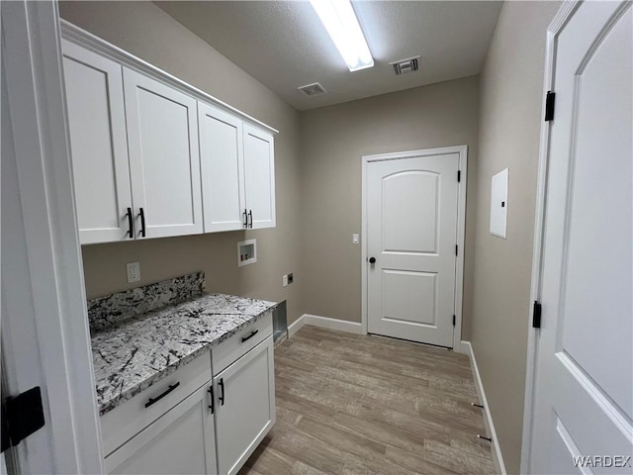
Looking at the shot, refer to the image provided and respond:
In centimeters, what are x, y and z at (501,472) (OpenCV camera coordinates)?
(97, 123, 137)

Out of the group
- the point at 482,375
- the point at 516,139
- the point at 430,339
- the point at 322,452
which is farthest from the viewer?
the point at 430,339

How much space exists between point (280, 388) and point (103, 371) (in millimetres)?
1530

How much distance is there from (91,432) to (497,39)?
2.74 m

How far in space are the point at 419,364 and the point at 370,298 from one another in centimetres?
84

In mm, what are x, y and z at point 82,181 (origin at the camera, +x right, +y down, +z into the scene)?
(-907, -217, 1012)

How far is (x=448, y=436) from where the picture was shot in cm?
169

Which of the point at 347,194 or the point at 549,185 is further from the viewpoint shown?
the point at 347,194

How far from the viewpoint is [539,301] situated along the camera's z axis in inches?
39.4

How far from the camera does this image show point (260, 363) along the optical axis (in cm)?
155

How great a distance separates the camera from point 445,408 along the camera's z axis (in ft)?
6.36

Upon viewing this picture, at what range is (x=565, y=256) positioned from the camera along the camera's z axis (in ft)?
2.72

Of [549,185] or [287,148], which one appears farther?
[287,148]

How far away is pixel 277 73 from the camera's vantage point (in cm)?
239

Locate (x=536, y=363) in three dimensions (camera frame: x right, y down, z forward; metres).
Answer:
(0.86, 0.49, 1.02)

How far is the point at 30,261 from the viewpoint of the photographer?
19.2 inches

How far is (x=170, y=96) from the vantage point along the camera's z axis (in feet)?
4.34

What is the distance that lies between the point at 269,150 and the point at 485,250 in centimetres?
188

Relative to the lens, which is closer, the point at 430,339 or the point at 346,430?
the point at 346,430

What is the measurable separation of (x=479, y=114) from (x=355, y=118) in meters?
1.21

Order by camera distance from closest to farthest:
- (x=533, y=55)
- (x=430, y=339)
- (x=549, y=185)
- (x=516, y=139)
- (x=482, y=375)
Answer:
(x=549, y=185), (x=533, y=55), (x=516, y=139), (x=482, y=375), (x=430, y=339)

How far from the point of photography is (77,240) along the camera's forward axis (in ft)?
1.86

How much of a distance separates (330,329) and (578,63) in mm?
3086
